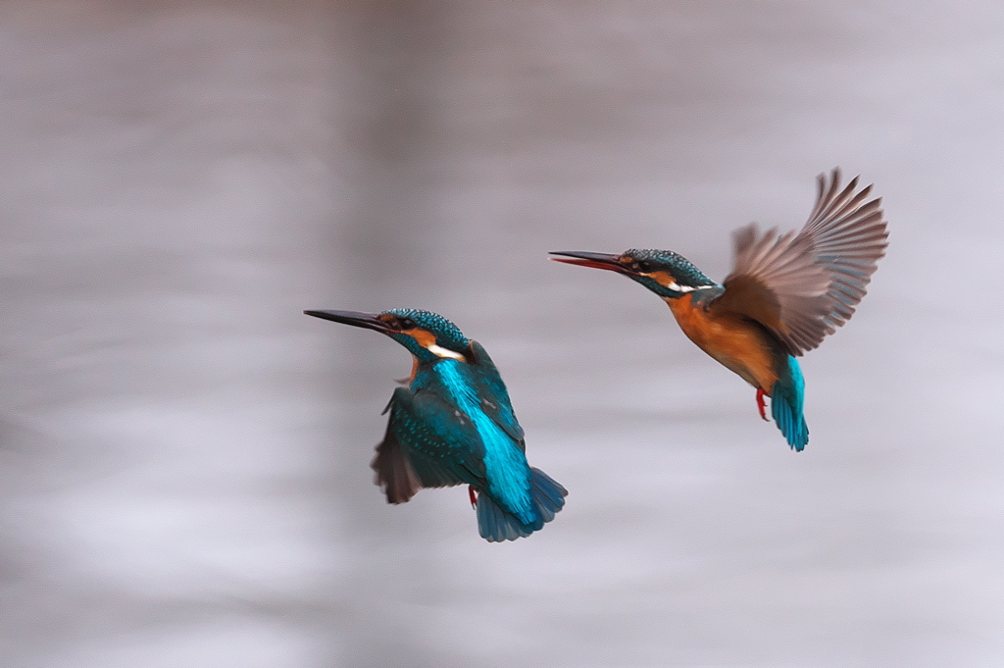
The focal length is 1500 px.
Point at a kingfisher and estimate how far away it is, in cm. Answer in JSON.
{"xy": [771, 294], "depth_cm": 76.3}
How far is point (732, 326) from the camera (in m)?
0.772
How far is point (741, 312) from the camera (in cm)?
76.7
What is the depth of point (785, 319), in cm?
76.8
